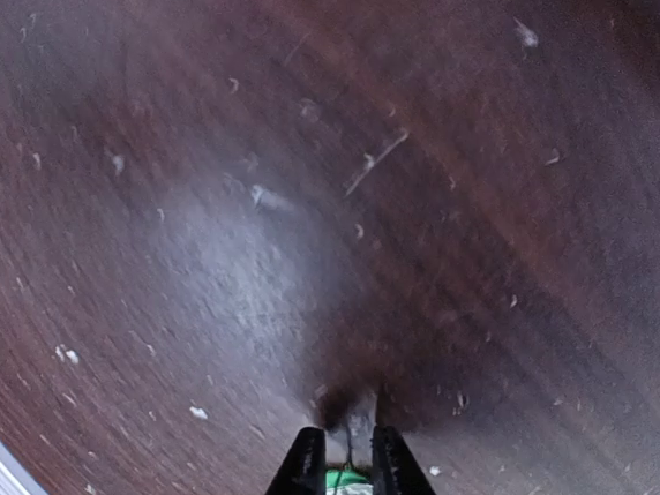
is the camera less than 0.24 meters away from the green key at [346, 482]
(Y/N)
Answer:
Y
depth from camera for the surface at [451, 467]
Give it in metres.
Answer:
Roughly 0.099 meters
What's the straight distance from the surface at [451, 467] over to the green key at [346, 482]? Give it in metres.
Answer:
Roughly 0.031 meters
